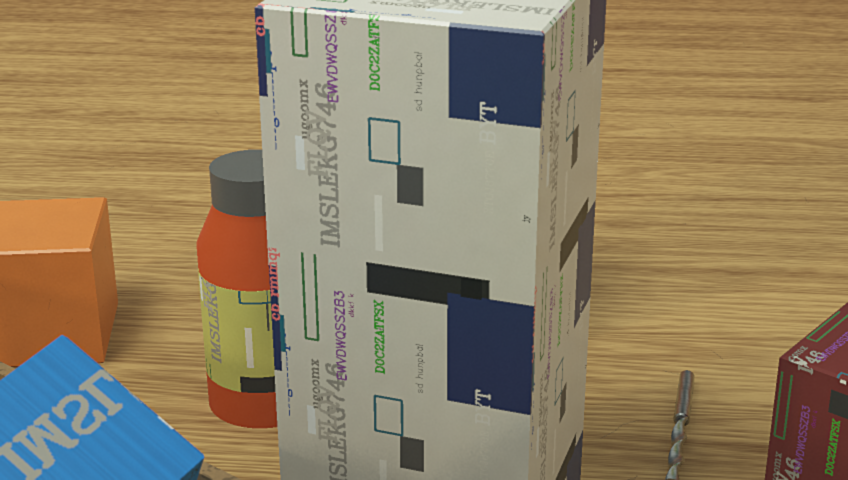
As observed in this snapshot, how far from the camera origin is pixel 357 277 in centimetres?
36.3

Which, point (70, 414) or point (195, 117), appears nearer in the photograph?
point (70, 414)

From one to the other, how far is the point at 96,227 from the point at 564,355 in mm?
230

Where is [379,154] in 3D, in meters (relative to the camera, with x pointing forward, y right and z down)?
(0.346, -0.011, -0.021)

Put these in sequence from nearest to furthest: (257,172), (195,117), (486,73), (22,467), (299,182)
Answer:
1. (22,467)
2. (486,73)
3. (299,182)
4. (257,172)
5. (195,117)

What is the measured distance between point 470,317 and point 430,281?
1.4 centimetres

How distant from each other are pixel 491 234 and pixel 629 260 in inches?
11.83

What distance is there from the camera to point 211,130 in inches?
30.96

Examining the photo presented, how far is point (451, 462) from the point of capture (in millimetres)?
377

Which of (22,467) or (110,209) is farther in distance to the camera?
(110,209)

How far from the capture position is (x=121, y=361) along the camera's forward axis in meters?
0.554

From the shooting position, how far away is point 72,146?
76.5cm

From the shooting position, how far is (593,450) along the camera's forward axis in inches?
19.57

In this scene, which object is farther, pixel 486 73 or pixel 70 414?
pixel 486 73

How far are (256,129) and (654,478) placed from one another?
38.0 centimetres

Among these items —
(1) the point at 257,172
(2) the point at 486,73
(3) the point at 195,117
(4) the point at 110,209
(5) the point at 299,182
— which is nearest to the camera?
(2) the point at 486,73

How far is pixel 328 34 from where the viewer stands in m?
0.337

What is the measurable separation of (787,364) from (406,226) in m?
0.130

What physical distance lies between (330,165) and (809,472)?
0.175 m

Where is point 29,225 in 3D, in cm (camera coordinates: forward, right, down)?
(55.1, -15.5, -0.6)

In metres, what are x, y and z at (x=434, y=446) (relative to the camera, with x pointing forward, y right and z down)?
(0.377, 0.003, 0.055)

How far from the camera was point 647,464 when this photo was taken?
1.605 ft

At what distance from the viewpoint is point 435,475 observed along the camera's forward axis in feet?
1.249
